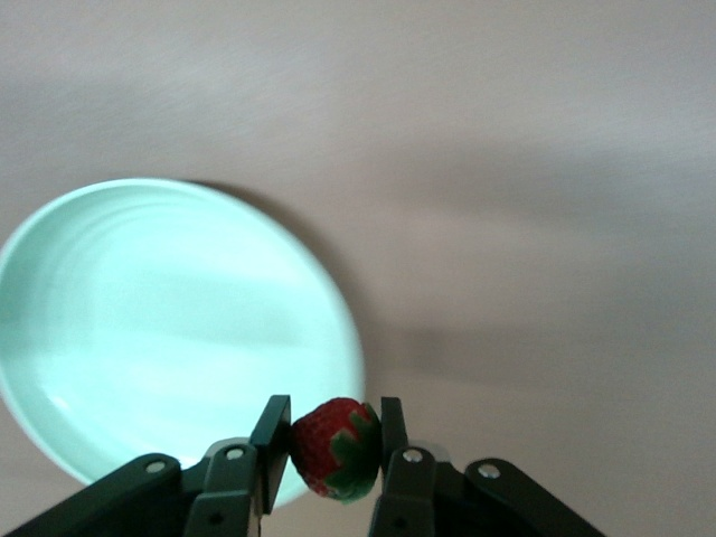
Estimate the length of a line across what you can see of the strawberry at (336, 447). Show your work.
Real size ≈ 3.1 cm
Edge pixels: (336, 398), (336, 499)
Size in pixels = 499 − 398 = 101 px
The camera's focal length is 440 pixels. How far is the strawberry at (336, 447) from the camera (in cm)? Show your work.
Distance = focal length × real size / size in pixels = 440 × 3.1 / 101 = 13.5 cm
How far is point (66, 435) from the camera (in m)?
0.26
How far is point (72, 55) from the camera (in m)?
0.21
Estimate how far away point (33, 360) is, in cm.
24.5
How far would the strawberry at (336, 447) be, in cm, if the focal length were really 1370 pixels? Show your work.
Distance = focal length × real size / size in pixels = 1370 × 3.1 / 101 = 42.0 cm
